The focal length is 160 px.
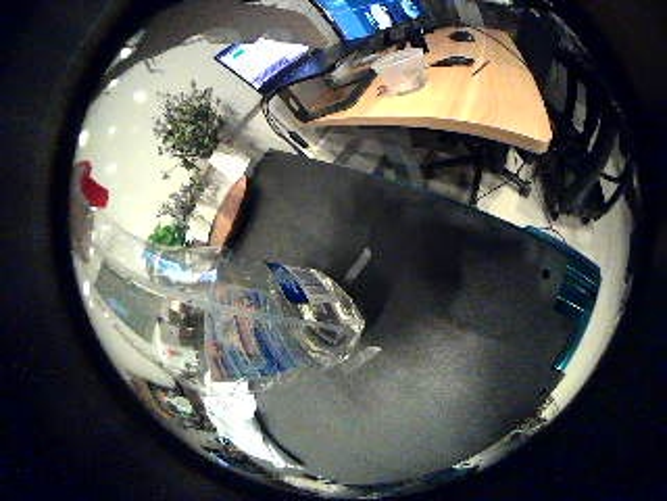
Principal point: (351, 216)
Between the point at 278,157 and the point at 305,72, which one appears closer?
the point at 305,72

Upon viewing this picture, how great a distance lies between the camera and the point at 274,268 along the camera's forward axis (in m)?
0.094

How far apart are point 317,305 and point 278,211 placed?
0.248m

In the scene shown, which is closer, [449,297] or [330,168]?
[449,297]

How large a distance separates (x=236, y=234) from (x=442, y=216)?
479 millimetres

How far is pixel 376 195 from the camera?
0.190 metres

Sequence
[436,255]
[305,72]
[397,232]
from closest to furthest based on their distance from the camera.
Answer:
[436,255], [397,232], [305,72]

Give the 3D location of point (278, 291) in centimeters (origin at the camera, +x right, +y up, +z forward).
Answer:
(-4.4, -4.5, 7.7)

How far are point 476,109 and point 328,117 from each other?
374 mm

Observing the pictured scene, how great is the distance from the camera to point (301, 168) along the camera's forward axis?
0.324 metres

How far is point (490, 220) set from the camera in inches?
4.43

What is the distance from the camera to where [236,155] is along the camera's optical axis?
0.428m

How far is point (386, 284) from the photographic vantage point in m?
0.137

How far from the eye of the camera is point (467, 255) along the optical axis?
0.112m

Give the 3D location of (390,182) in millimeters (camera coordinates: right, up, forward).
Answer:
(44, 35, 188)

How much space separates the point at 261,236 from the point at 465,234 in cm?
33.5

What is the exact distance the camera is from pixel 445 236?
0.425 feet

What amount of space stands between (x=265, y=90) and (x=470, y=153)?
1.086 meters

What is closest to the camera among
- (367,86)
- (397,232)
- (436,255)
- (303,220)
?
(436,255)

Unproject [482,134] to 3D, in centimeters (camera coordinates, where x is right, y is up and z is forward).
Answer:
(18.9, 11.3, 17.5)

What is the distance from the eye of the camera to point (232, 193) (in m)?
0.440

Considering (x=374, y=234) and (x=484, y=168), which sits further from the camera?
(x=484, y=168)

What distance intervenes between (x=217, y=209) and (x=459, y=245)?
69.1 cm
